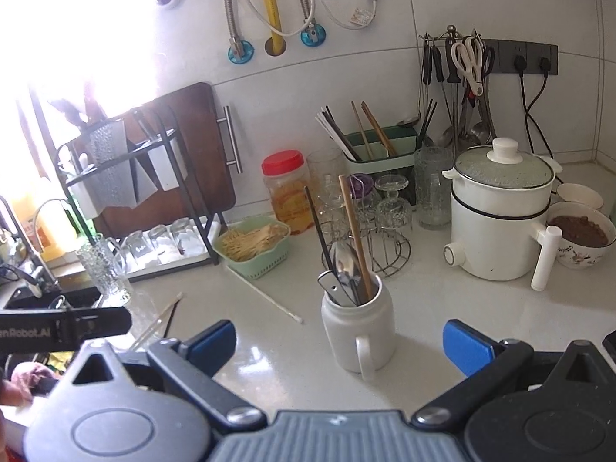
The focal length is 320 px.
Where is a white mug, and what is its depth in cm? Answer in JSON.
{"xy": [362, 338], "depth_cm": 34.8}
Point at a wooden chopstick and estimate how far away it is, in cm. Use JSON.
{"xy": [374, 124], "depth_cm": 60.6}
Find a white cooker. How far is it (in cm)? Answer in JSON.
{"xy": [500, 187], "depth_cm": 39.4}
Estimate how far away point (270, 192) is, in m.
0.668
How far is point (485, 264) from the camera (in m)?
0.478
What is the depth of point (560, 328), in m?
0.385
